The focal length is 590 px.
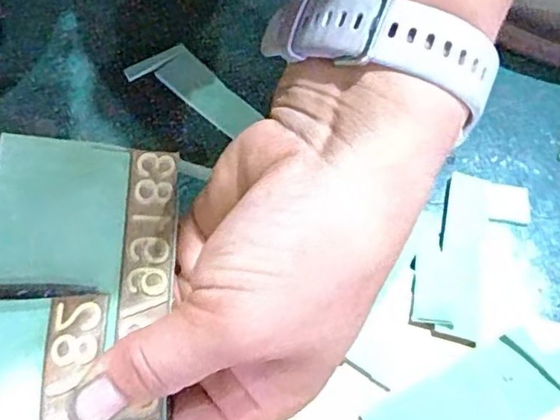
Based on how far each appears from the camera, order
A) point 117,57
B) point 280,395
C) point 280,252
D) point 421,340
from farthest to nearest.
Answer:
point 117,57 > point 421,340 > point 280,395 > point 280,252

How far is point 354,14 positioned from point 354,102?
0.084 ft

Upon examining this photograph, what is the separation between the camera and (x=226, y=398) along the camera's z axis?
0.591 ft

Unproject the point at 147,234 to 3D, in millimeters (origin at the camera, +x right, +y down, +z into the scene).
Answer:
(-43, 8, 192)

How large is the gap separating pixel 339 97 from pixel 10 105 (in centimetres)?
28.3

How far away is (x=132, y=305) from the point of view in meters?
0.19

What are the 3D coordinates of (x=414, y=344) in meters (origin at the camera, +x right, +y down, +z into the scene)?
(0.065, 0.064, 0.299)

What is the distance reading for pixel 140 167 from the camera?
0.645 feet

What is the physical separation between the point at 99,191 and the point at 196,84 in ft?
0.67

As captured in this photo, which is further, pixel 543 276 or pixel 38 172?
pixel 543 276

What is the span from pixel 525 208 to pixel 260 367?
22.6cm

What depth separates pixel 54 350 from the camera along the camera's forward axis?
17.8 cm

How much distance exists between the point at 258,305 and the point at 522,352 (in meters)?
0.19

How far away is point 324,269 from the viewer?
0.499ft

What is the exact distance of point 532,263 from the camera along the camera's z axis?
33.0 centimetres

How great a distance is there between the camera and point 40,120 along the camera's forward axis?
1.208 feet

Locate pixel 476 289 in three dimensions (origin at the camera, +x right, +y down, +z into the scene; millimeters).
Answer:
(99, 39, 308)

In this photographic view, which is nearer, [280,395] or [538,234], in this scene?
[280,395]

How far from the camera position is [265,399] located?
0.18m

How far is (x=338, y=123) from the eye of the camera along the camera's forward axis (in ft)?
0.54

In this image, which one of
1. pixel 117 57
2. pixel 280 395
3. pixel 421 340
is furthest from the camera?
pixel 117 57
